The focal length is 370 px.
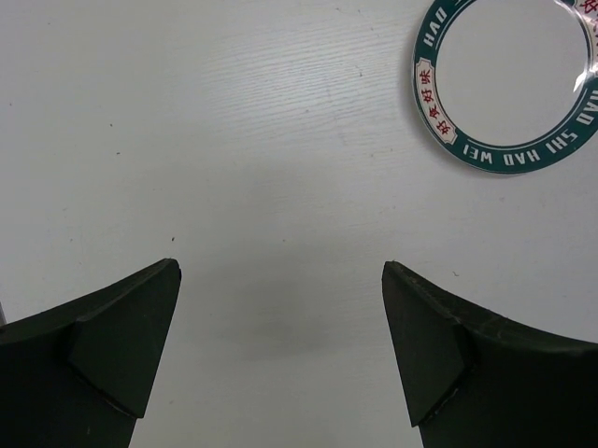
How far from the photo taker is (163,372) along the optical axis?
388 mm

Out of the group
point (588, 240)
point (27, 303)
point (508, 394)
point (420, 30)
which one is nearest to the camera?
point (508, 394)

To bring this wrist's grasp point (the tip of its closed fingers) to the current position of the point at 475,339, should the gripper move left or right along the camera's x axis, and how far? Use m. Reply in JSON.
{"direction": "right", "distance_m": 0.042}

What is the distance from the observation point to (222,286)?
36.9 centimetres

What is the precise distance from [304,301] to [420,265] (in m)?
0.121

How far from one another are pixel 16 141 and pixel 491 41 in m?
0.449

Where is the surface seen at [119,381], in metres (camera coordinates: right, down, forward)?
(-0.048, 0.043, 0.102)

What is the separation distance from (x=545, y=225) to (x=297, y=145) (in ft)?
0.827

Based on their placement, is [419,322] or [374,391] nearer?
[419,322]

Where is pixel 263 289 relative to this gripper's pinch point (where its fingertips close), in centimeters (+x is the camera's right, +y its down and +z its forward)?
(-2.4, 4.6, 21.9)

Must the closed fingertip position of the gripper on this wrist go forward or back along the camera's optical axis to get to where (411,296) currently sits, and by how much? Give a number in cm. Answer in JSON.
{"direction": "back", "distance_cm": 3.8}

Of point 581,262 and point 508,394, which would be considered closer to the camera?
point 508,394

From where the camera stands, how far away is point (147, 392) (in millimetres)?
119

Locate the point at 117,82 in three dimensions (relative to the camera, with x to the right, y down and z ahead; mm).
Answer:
(-161, -134, 335)

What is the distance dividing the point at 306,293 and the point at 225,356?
4.31 inches

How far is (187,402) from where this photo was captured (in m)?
0.394

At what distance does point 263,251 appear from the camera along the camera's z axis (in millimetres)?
361

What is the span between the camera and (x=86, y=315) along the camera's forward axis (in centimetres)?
8.8

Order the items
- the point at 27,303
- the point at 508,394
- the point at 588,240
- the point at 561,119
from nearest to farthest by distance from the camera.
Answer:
the point at 508,394
the point at 561,119
the point at 588,240
the point at 27,303

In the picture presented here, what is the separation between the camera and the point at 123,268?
368 mm

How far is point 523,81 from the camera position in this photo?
0.327 meters

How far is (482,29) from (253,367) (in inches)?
15.31

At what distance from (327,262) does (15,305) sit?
1.073ft

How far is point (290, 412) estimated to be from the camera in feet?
1.290

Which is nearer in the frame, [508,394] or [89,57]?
[508,394]

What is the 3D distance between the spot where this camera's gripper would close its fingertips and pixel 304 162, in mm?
211

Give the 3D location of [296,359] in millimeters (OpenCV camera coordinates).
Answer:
(5, 138, 382)
